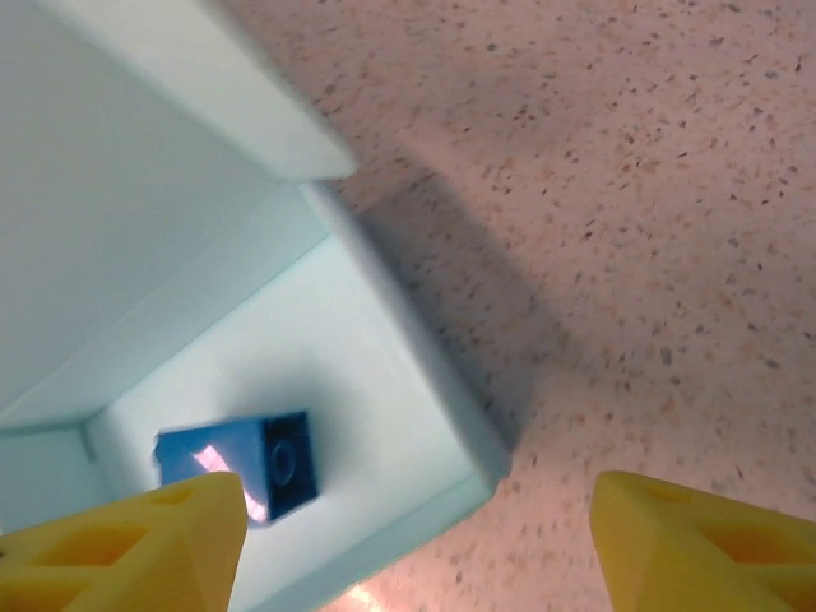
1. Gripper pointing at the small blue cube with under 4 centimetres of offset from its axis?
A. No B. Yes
A. No
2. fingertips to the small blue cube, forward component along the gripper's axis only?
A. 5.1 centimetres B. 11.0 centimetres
A. 5.1 centimetres
